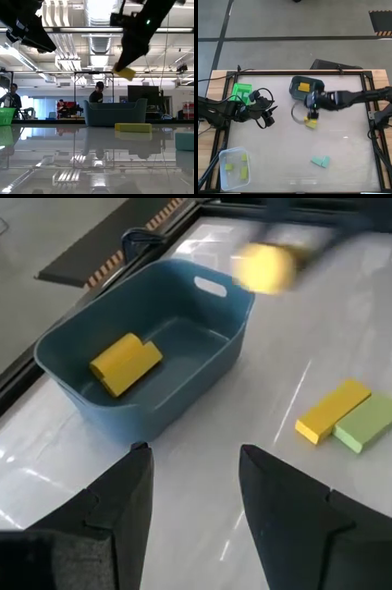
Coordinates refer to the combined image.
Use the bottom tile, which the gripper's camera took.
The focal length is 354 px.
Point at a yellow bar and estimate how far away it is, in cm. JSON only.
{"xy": [331, 410], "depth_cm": 32.8}
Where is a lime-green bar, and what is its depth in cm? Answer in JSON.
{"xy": [370, 420], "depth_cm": 31.6}
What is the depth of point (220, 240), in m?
0.583
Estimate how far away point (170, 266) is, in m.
0.421
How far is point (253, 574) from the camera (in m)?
0.263
